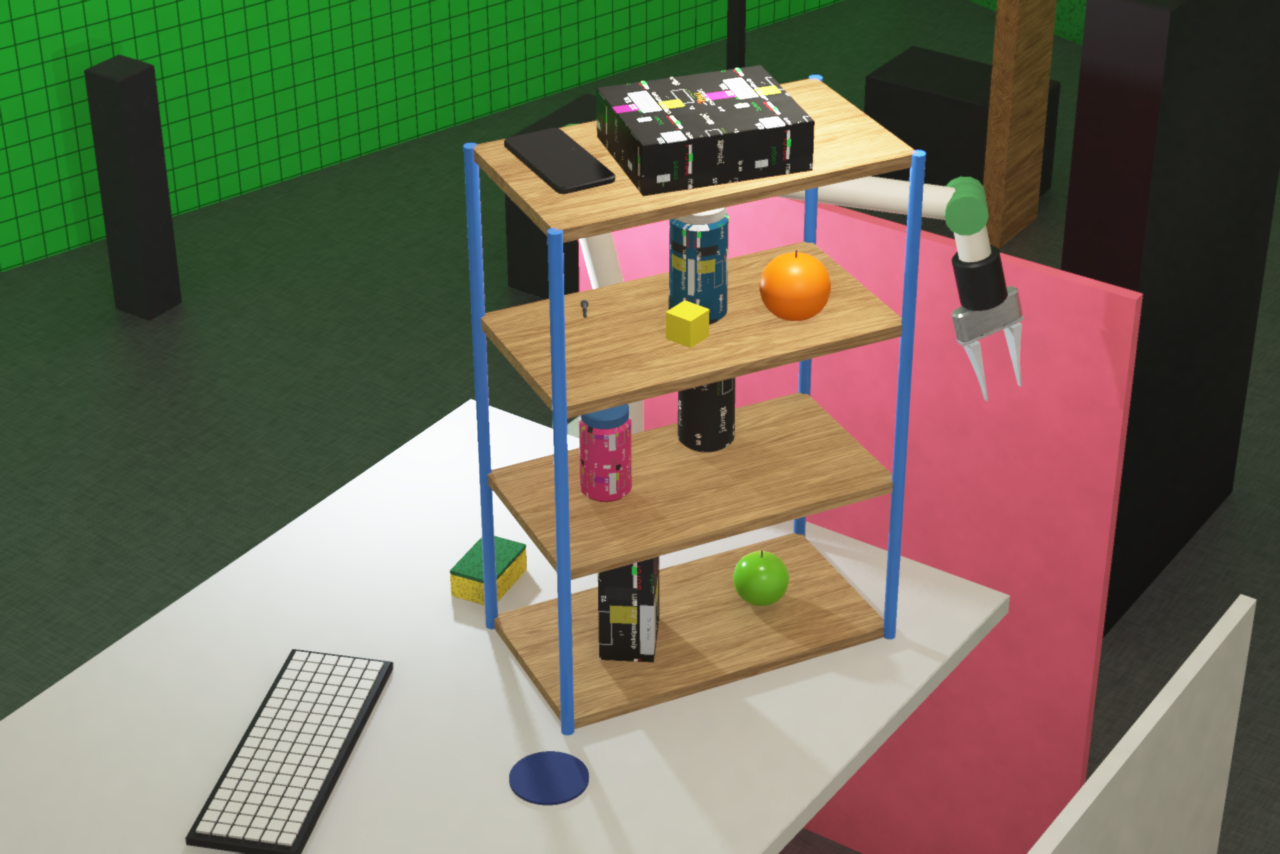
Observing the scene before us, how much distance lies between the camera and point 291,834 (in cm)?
267.7

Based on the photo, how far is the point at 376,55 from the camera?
604.8 cm

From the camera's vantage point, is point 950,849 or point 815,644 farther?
point 950,849

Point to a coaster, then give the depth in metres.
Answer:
[549,778], 2.777 metres

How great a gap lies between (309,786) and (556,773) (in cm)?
28.2

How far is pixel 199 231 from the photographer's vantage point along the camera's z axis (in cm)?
578.7

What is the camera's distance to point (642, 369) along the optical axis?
2.698 meters

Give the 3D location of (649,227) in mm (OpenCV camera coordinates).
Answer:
(14, -294, 3560)

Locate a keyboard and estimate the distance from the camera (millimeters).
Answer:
(291, 755), 2795 millimeters

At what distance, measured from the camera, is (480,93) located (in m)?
6.313

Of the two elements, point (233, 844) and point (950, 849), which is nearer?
point (233, 844)

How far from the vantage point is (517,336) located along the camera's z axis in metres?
2.763

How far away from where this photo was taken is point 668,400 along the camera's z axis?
3691 mm

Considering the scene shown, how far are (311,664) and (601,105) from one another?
2.574 feet

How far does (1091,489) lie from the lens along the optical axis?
3.304 m

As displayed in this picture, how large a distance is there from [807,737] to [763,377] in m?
0.838

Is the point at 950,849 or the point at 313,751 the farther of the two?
the point at 950,849

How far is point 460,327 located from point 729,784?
272.5 cm

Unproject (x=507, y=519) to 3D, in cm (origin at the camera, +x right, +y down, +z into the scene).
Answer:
(-17.8, 12.4, 324.5)
